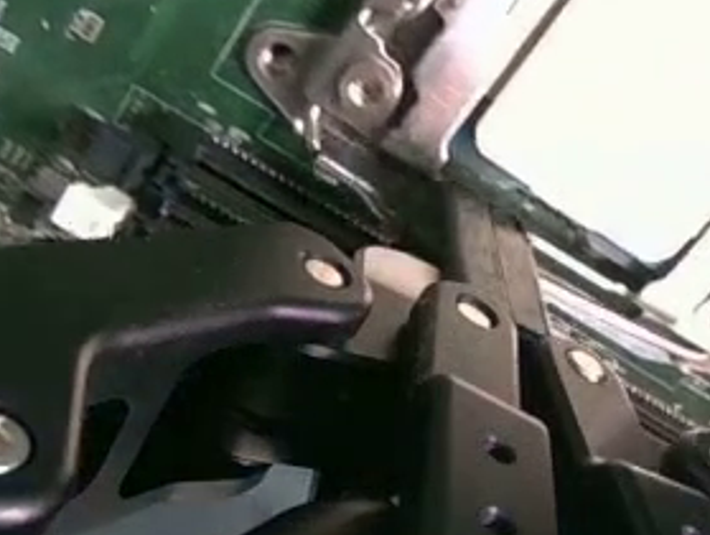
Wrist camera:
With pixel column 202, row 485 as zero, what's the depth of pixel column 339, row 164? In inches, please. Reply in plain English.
Estimated 2.0in.
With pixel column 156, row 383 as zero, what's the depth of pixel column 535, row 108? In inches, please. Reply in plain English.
Estimated 2.1in.
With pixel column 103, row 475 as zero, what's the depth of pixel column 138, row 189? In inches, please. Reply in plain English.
Estimated 2.2in.
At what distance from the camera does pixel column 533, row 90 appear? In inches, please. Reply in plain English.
Close to 5.7in.
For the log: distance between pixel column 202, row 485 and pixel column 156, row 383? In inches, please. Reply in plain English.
I get 0.7in.
